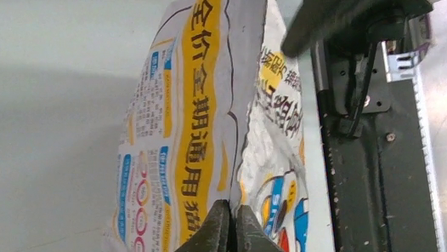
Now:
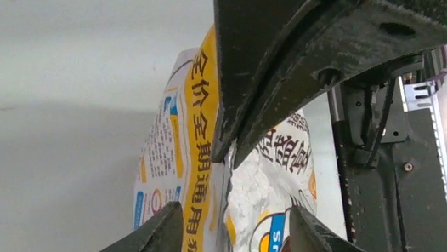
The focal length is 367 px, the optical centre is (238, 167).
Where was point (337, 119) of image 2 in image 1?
[321, 88]
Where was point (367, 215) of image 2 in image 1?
[350, 185]
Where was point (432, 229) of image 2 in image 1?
[412, 199]
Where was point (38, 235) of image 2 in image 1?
[10, 205]
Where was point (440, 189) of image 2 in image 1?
[421, 160]
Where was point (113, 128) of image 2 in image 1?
[89, 93]
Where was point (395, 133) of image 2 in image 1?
[378, 103]
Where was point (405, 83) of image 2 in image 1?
[389, 53]
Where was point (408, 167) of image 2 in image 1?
[390, 137]
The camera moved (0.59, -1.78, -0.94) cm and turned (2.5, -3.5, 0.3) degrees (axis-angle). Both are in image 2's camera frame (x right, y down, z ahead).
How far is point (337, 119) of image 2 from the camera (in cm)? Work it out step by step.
In image 1: (321, 88)
Lens distortion: small
Without the rotation = (321, 88) rotated by (-2.5, 3.5, -0.3) degrees = (344, 103)
Parallax in y = 103 - 119 = -16 px
Pixels from centre = 103 - 167 = -64 px
Depth = (focal length × move down - pixels from centre × move ahead) / parallax = (367 × (-1.78) - (-64) × (-0.94)) / (-16) = (-653.26 - 60.16) / (-16) = -713.42 / (-16) = 44.6 cm
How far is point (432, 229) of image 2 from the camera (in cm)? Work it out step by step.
In image 1: (412, 199)
Lens distortion: small
Without the rotation = (412, 199) rotated by (-2.5, 3.5, -0.3) degrees = (441, 215)
Parallax in y = 215 - 229 = -14 px
Pixels from centre = 215 - 167 = 48 px
Depth = (focal length × move down - pixels from centre × move ahead) / parallax = (367 × (-1.78) - 48 × (-0.94)) / (-14) = (-653.26 - (-45.12)) / (-14) = -608.14 / (-14) = 43.4 cm
